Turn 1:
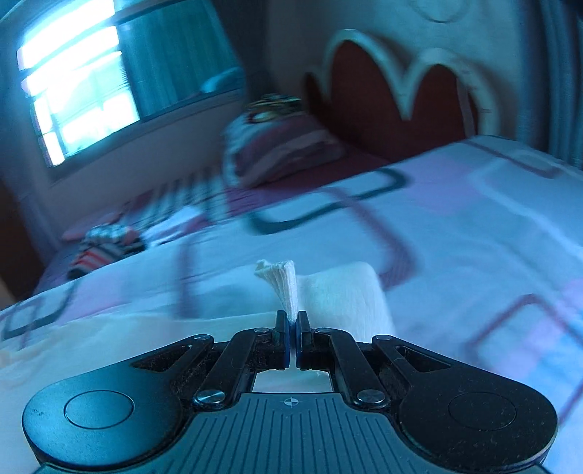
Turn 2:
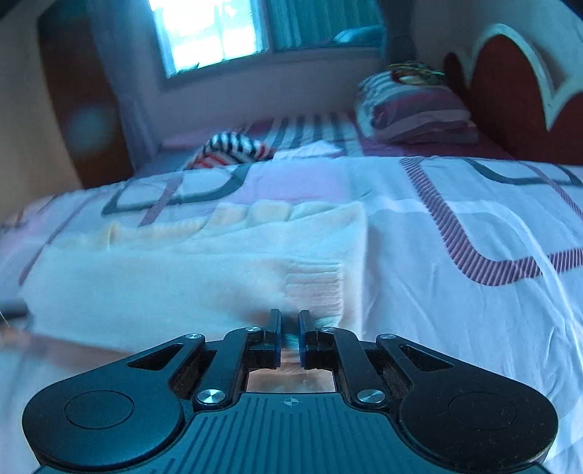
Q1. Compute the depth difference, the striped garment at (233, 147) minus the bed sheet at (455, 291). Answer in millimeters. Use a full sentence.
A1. Seen from the camera, the striped garment at (233, 147) lies further off than the bed sheet at (455, 291) by about 636 millimeters.

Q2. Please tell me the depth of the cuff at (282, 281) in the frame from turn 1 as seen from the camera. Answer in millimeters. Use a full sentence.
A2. The cuff at (282, 281) in the frame from turn 1 sits 155 millimeters from the camera.

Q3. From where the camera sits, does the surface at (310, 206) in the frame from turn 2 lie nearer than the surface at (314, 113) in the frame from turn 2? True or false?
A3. True

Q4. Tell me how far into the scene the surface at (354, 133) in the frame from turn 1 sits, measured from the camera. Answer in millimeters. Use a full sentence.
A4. The range from the camera to the surface at (354, 133) in the frame from turn 1 is 1210 millimeters.

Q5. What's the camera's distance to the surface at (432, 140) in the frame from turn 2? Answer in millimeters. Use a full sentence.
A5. The distance between the lens and the surface at (432, 140) in the frame from turn 2 is 979 millimeters.

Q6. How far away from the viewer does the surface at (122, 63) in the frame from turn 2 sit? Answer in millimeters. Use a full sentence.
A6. From where the picture was taken, the surface at (122, 63) in the frame from turn 2 is about 1254 millimeters away.

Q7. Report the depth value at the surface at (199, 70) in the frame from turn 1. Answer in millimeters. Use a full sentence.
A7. In camera coordinates, the surface at (199, 70) in the frame from turn 1 has a depth of 1556 millimeters.

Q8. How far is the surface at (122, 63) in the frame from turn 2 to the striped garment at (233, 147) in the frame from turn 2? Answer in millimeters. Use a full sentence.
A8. The surface at (122, 63) in the frame from turn 2 and the striped garment at (233, 147) in the frame from turn 2 sit about 1470 millimeters from each other.

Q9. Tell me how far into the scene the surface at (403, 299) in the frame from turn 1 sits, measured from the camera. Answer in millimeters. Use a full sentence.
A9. The depth of the surface at (403, 299) in the frame from turn 1 is 221 millimeters.

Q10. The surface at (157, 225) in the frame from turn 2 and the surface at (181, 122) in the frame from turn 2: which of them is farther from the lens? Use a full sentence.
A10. Of the surface at (157, 225) in the frame from turn 2 and the surface at (181, 122) in the frame from turn 2, the one with the larger depth is the surface at (181, 122) in the frame from turn 2.

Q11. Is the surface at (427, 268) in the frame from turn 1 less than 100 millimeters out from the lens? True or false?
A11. False

